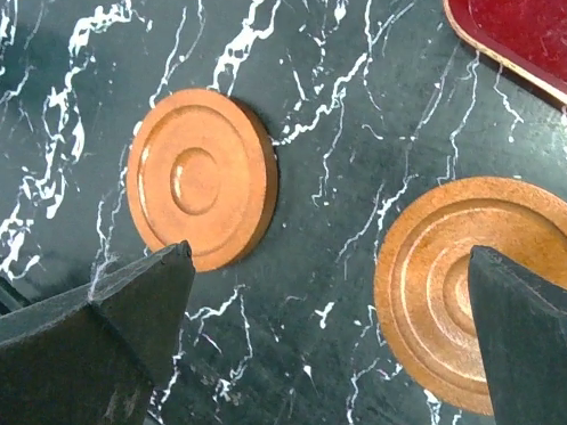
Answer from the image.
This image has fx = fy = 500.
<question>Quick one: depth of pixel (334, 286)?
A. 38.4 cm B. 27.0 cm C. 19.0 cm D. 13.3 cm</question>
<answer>B</answer>
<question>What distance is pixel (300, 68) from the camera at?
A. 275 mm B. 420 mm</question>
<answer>A</answer>
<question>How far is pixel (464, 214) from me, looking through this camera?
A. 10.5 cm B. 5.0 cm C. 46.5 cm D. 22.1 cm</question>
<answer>D</answer>
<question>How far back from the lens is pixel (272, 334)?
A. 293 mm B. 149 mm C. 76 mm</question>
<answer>A</answer>
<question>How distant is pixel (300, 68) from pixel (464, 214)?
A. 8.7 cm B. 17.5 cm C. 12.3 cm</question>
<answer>C</answer>
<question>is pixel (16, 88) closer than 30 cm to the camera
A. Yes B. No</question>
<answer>B</answer>
